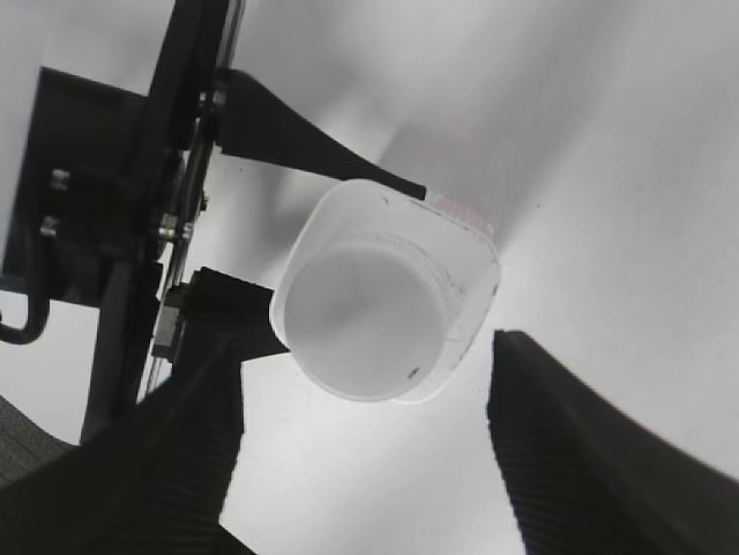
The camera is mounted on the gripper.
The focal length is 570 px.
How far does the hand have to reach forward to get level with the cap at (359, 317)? around 15 millimeters
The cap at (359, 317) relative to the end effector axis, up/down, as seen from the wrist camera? 6 millimeters up
